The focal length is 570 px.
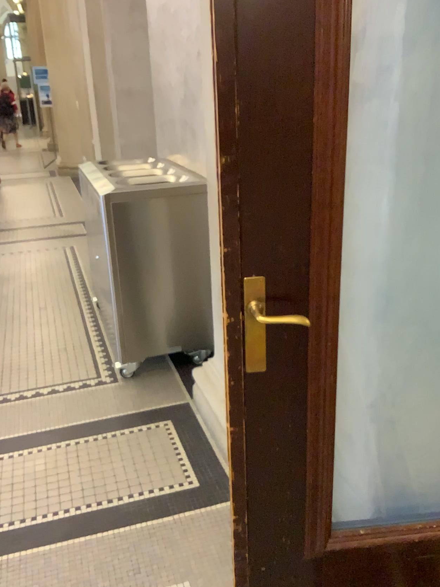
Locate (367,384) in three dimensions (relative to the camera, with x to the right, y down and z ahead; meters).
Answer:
(0.44, 0.27, 1.71)

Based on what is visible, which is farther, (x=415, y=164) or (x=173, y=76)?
(x=173, y=76)

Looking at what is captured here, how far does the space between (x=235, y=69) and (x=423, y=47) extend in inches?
21.1

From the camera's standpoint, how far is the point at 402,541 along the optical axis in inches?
61.3

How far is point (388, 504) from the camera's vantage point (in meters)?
1.82

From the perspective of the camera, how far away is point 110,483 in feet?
7.45

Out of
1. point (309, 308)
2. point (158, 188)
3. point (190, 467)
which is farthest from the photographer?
point (158, 188)

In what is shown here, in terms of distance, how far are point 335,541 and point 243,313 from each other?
0.72 meters

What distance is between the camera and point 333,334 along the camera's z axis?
1.34 meters

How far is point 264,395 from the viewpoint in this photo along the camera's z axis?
1.37 meters

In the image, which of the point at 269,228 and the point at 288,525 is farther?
the point at 288,525

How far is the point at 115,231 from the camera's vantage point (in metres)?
2.73

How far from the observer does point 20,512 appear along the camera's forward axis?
6.98 ft

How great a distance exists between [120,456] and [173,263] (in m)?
1.00

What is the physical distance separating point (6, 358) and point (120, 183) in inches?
51.0

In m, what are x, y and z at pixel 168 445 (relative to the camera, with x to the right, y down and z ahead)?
(-0.22, 0.67, 2.49)

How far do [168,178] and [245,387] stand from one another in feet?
5.93

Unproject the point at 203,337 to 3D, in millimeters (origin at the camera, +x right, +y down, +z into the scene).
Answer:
(-86, 223, 2914)

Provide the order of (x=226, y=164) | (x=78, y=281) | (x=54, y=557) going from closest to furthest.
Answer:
(x=226, y=164)
(x=54, y=557)
(x=78, y=281)

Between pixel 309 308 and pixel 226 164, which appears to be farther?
pixel 309 308

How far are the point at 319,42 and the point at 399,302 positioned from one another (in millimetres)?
761

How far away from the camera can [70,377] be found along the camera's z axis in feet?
10.1

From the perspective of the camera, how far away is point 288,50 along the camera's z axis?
1.11 meters
